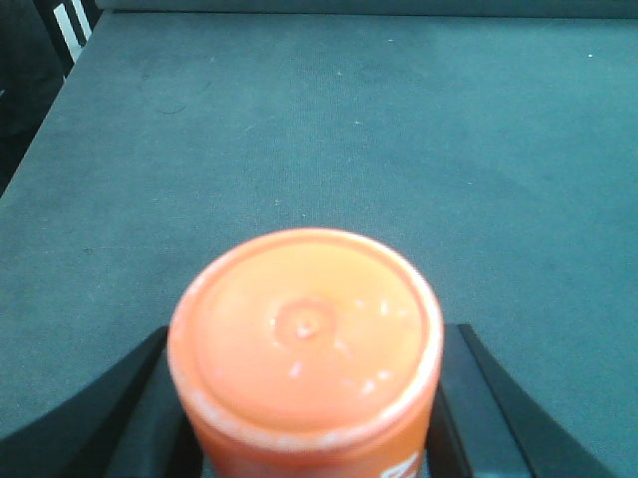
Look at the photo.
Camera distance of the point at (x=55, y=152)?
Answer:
Somewhere near 24.5 inches.
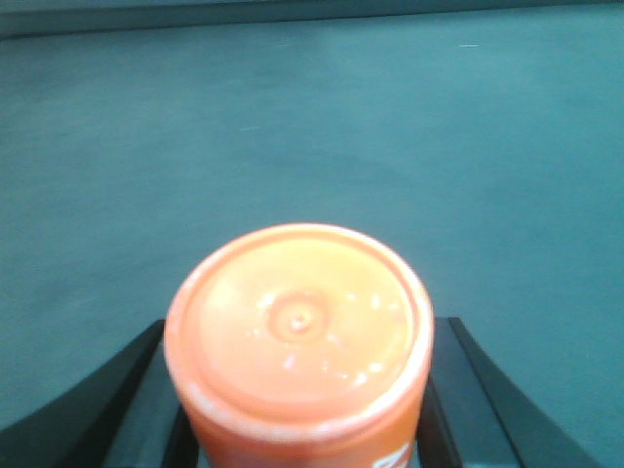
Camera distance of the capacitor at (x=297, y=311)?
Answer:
Somewhere near 3.5 inches.
